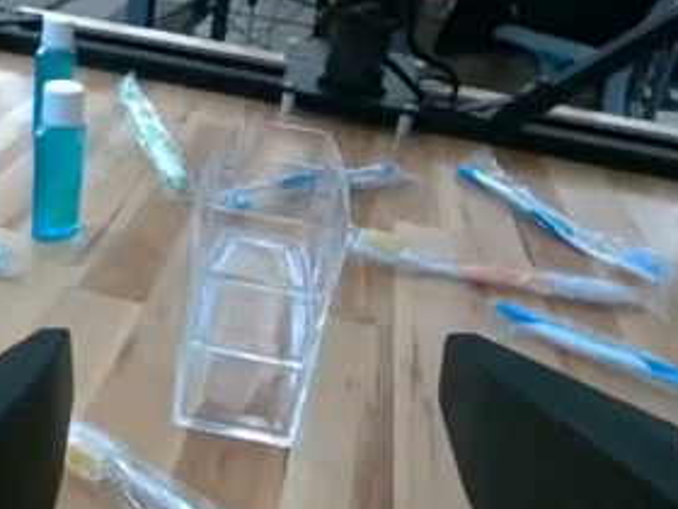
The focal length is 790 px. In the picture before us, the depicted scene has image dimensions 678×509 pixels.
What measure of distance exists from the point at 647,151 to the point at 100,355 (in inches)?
22.72

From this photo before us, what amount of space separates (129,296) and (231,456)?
0.125 m

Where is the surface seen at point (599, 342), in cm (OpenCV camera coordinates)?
(13.6, 4.7, 45.5)

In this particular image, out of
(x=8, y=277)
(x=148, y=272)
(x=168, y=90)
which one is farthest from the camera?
(x=168, y=90)

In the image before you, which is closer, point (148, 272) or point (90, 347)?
point (90, 347)

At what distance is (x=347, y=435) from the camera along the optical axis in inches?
13.94

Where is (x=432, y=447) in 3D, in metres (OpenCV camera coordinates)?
(0.039, 0.085, 0.360)

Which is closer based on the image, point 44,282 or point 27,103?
point 44,282

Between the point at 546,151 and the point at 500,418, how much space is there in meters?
0.688

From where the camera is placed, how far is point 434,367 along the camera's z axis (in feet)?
1.368

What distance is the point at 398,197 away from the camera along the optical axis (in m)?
0.604

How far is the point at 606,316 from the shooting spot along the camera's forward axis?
0.507 meters

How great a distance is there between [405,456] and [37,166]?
0.823 ft

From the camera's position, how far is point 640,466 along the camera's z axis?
75mm

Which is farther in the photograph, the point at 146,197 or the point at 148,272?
the point at 146,197

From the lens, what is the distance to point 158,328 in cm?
39.1

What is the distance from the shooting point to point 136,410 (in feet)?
1.091

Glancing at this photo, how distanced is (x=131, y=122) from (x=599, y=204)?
1.250ft

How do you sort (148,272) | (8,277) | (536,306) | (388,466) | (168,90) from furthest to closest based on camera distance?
1. (168,90)
2. (536,306)
3. (148,272)
4. (8,277)
5. (388,466)

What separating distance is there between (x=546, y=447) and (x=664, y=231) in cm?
60.4

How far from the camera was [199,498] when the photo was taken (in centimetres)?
29.1

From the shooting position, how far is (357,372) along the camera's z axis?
397mm

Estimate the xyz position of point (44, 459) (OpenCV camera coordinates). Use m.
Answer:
(-0.034, 0.024, 0.087)
